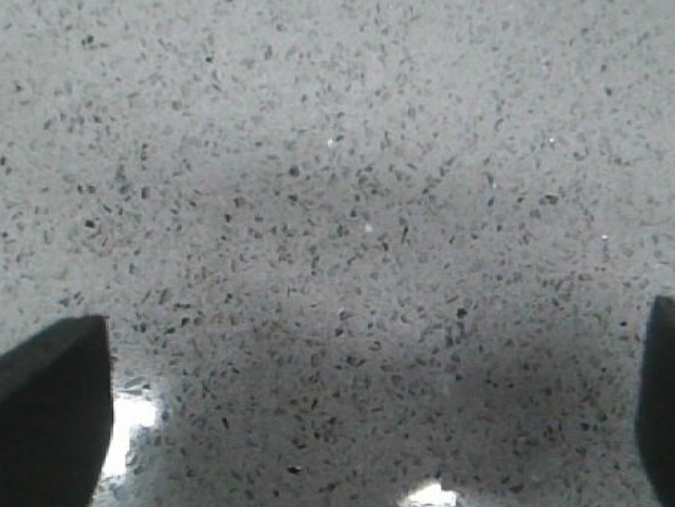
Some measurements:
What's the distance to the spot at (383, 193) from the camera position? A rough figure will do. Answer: roughly 20 cm
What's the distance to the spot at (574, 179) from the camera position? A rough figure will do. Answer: roughly 20 cm
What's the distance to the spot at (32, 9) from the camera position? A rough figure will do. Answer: roughly 21 cm
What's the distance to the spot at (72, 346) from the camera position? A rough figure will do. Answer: roughly 9 cm
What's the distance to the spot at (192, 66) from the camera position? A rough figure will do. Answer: roughly 21 cm
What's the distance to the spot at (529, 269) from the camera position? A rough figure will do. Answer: roughly 20 cm
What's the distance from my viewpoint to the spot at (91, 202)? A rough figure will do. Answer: roughly 20 cm
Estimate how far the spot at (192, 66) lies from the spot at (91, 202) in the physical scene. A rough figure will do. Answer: roughly 5 cm
